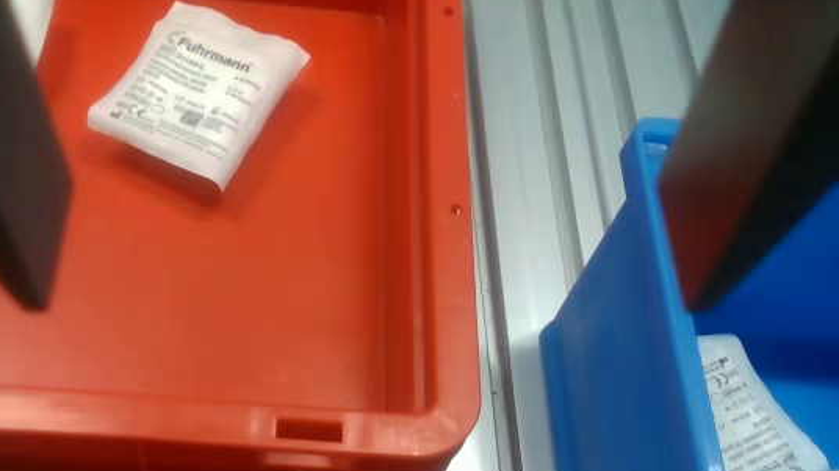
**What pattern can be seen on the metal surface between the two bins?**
Long parallel grooves

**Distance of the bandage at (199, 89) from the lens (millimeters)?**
431 millimeters.

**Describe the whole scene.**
A red bin and a blue bin sit on a silvery metal surface, with white printed packets inside them. Dark, blurry gripper fingers reach into view from the left and right sides.

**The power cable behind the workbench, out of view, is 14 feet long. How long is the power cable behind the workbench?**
The power cable is 14 feet long.

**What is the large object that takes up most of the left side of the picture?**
It is a red plastic bin, seen from above.

